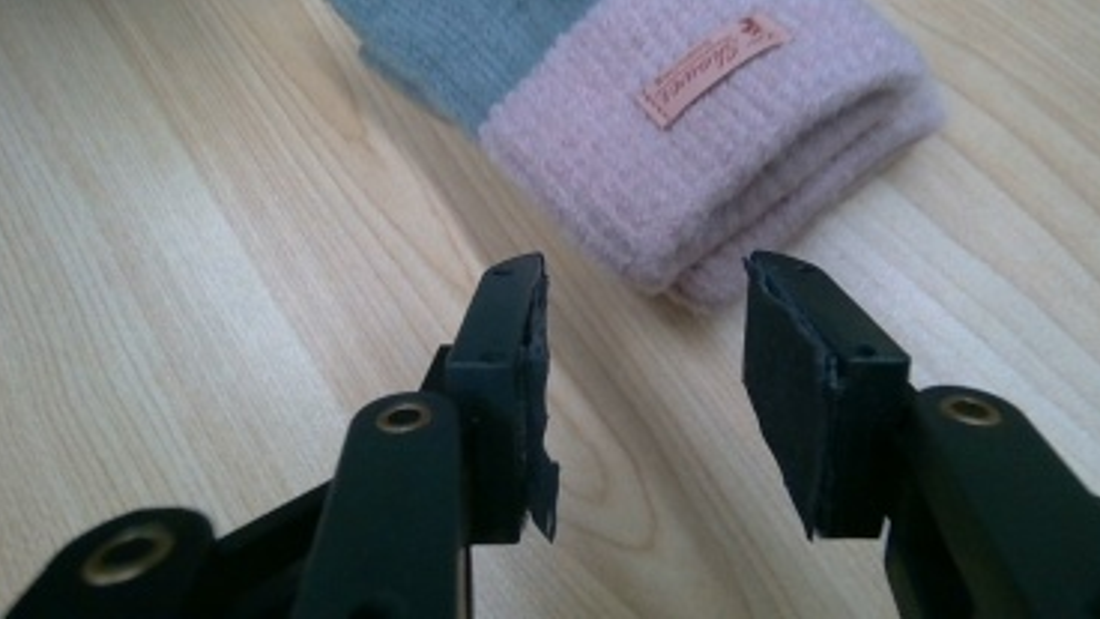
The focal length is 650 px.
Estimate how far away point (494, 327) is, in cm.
8.0
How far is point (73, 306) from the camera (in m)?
0.16
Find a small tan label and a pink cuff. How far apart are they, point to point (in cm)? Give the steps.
Small tan label: at (754, 34), depth ≈ 13.1 cm
Pink cuff: at (694, 192), depth ≈ 12.5 cm
Difference across the image ≈ 3.5 cm
Depth difference = 13.1 - 12.5 = 0.6 cm
Total distance = √(difference across the image² + depth difference²) = √(3.5² + 0.6²) = 3.6 cm
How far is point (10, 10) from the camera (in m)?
0.19
